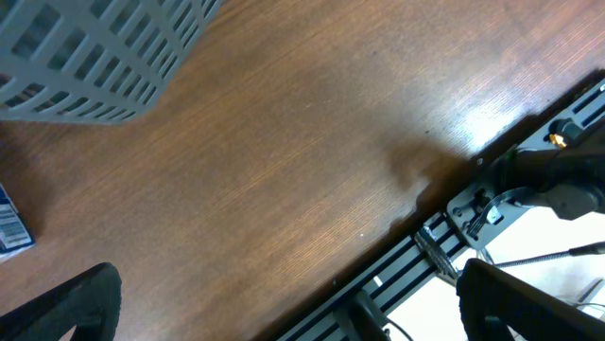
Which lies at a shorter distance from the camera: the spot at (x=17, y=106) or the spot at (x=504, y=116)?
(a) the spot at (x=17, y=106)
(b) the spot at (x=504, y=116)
a
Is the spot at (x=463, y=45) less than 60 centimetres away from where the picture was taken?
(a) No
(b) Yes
b
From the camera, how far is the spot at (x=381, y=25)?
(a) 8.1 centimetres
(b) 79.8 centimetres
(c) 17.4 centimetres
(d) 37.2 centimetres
d
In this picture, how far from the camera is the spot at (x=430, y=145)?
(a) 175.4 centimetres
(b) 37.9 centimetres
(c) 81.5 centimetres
b
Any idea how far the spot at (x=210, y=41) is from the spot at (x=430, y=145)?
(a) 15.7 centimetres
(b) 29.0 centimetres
b
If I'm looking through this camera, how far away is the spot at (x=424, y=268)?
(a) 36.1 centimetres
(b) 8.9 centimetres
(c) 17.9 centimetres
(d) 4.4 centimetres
a
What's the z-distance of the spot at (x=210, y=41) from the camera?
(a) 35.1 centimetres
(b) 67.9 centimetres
a
